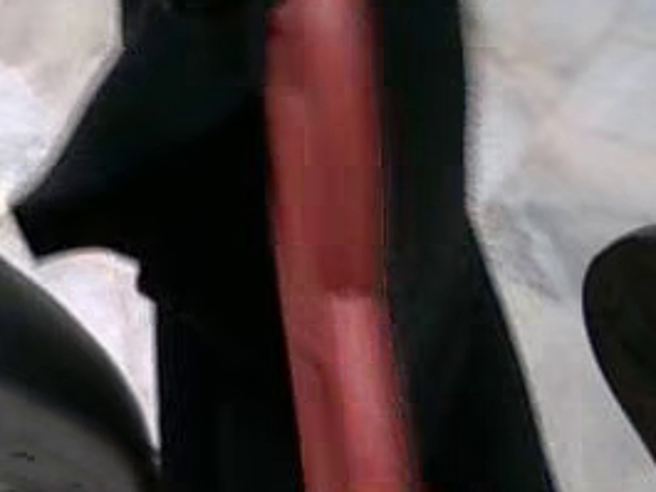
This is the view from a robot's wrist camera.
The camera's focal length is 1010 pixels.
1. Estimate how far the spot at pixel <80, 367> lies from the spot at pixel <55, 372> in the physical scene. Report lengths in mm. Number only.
16
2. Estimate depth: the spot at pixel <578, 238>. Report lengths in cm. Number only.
90.2
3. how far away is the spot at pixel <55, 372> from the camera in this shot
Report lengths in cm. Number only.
37.5
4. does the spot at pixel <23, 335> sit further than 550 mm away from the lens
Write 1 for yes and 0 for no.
0
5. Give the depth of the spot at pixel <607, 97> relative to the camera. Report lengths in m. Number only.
0.980
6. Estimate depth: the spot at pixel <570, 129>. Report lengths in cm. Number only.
96.3
